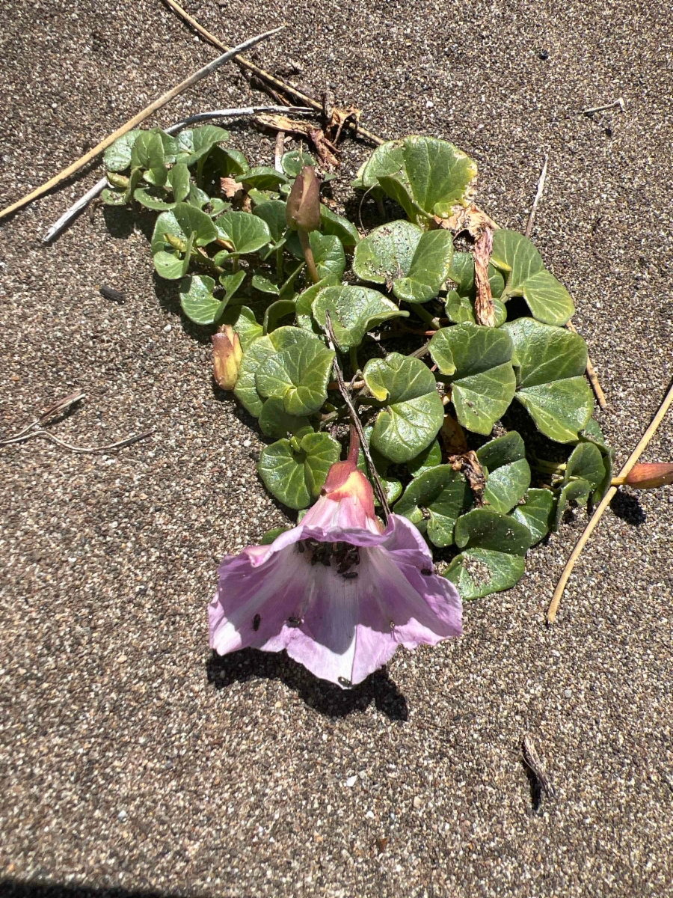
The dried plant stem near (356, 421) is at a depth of 14.7 cm.
